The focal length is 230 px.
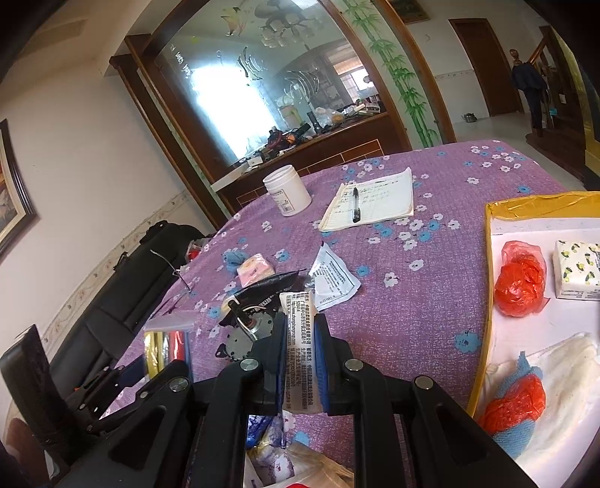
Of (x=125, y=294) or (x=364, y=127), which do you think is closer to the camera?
(x=364, y=127)

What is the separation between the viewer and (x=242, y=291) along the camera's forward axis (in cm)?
27.8

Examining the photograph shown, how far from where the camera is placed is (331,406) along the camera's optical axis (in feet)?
0.226

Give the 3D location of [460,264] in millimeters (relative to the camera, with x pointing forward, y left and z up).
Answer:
(205, -179, -5)

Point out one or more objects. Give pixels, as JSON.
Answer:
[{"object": "white cloth", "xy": [562, 379]}, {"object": "flowered tissue pack", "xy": [577, 274]}, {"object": "blue cloth", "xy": [525, 424]}, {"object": "yellow-rimmed box", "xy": [487, 282]}]

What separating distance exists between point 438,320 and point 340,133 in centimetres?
107.8

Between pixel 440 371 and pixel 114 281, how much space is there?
1.514 meters

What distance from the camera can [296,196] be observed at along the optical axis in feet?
1.757

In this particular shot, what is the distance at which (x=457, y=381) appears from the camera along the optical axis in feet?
0.404

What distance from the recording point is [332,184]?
0.583m

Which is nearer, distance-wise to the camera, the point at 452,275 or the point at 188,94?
the point at 452,275

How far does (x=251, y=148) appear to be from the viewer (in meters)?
1.463

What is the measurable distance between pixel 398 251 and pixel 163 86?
189.2cm

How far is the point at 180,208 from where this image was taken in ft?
5.653

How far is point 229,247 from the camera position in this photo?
0.608 meters

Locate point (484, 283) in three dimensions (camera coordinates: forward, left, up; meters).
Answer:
(0.168, -0.184, -0.024)

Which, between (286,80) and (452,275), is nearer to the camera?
(452,275)

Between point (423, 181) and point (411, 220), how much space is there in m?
0.140
